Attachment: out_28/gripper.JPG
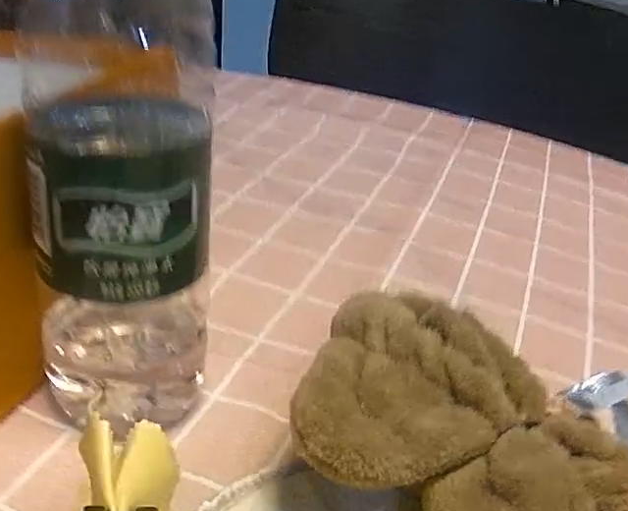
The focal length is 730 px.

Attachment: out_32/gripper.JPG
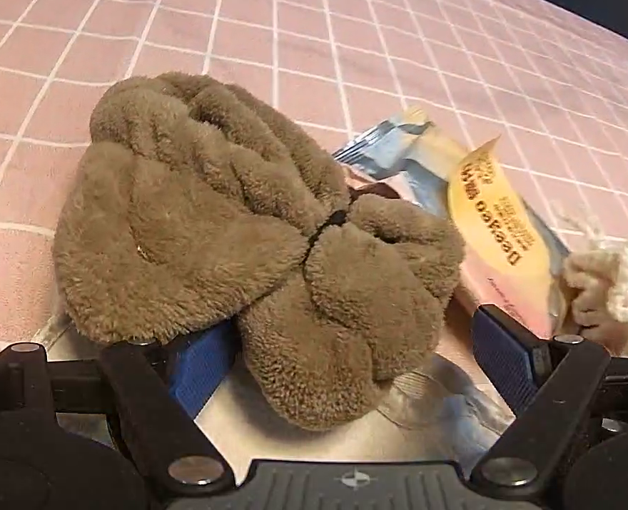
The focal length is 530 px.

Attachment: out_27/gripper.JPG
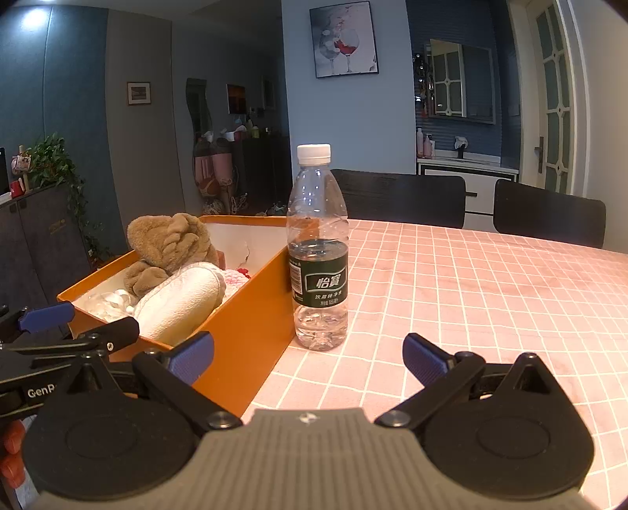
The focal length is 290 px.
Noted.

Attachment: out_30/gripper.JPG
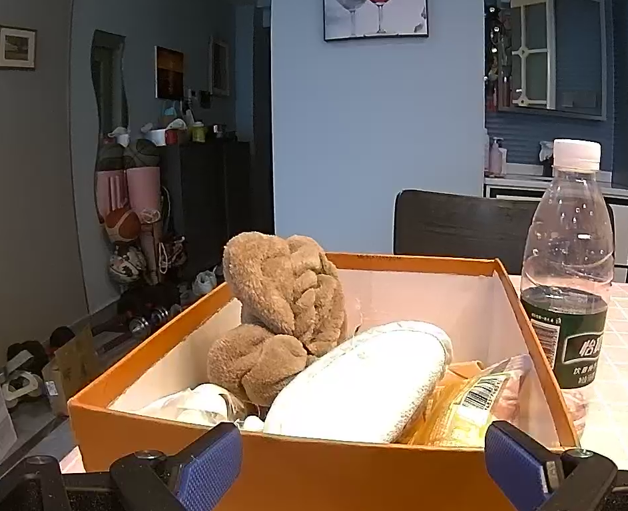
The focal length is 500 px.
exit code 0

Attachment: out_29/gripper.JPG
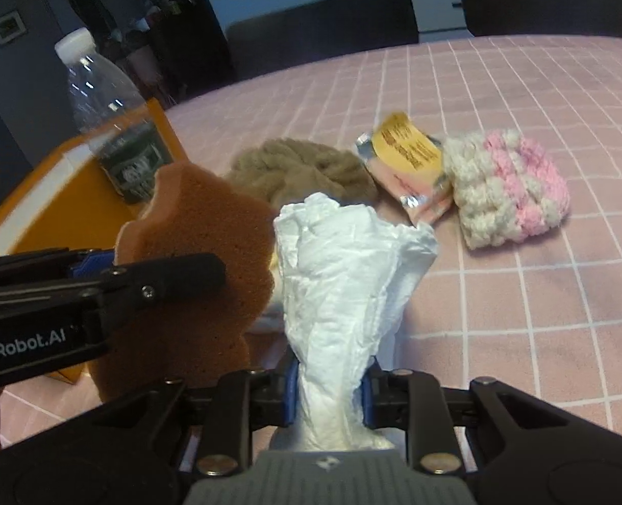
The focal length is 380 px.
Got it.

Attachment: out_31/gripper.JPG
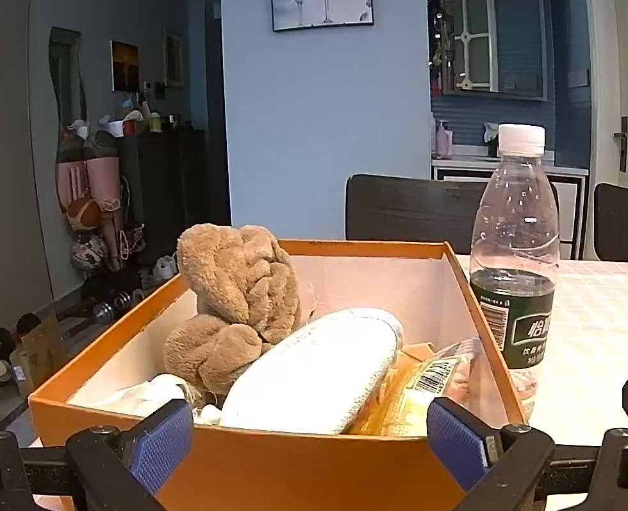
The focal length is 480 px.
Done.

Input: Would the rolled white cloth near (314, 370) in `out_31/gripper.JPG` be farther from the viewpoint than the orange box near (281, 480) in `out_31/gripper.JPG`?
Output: Yes.
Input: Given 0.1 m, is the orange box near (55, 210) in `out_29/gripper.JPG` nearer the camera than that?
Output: No.
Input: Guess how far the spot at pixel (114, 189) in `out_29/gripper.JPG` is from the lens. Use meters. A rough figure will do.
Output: Around 0.35 m.
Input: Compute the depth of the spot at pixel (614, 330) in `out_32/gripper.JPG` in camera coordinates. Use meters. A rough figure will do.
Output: Looks like 0.19 m.
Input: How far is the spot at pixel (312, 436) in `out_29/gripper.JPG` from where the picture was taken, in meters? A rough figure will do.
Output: Roughly 0.10 m.
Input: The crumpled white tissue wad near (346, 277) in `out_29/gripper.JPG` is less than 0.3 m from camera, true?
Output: Yes.
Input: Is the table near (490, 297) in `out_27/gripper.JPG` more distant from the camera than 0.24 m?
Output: Yes.
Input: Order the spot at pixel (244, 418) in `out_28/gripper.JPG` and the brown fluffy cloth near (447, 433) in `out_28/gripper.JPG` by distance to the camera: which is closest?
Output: The brown fluffy cloth near (447, 433) in `out_28/gripper.JPG` sits closer.
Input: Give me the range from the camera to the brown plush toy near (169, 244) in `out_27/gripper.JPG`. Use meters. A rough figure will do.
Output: It's 0.30 m away.
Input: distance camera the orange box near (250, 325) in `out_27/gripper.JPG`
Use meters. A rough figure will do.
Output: I'd estimate 0.26 m.
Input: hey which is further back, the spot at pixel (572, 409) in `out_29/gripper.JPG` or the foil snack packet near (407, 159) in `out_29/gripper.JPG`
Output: The foil snack packet near (407, 159) in `out_29/gripper.JPG` is the more distant one.
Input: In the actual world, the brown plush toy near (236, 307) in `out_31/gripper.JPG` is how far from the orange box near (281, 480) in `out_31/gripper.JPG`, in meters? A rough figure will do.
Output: Straight line: 0.12 m.
